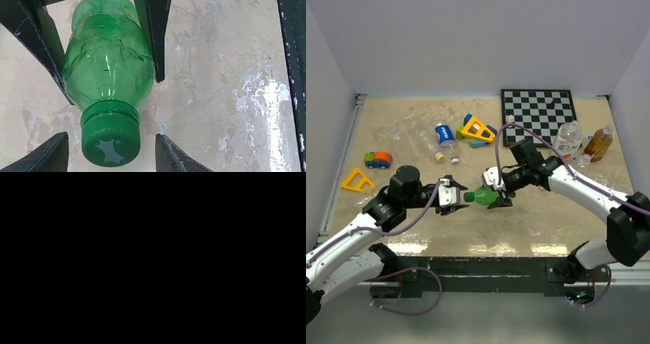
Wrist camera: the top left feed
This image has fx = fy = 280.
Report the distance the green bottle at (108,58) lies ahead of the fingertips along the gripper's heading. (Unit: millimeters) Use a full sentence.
Depth-wise, along the approach, the green bottle at (108,58) lies in front of the fingers by 43 millimeters.
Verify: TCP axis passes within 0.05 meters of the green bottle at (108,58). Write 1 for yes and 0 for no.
1
